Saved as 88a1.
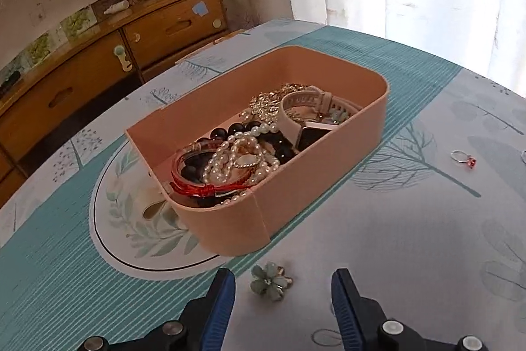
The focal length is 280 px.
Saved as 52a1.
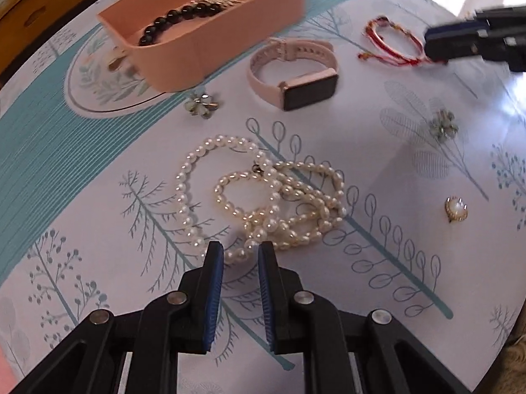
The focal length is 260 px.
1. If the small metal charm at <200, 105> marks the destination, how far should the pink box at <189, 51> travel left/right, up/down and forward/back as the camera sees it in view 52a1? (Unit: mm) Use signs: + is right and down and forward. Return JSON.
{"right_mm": 8, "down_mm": 37, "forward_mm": 11}
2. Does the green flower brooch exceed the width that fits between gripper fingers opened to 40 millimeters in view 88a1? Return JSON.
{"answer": false}
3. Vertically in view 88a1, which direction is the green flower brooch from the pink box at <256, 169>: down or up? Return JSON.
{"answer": "down"}
